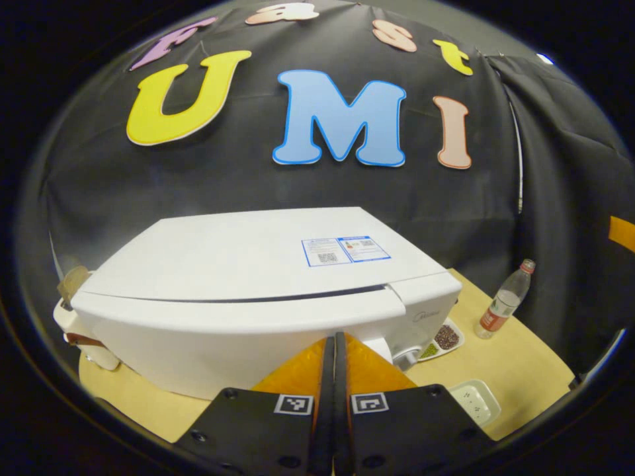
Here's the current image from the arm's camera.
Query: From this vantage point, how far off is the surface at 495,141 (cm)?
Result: 52.3
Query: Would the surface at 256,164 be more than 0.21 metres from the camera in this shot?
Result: Yes.
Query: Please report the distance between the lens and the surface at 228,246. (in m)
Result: 0.234
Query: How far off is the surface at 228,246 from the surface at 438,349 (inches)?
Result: 17.5
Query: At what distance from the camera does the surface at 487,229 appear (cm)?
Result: 61.8
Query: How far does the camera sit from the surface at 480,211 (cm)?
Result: 59.9
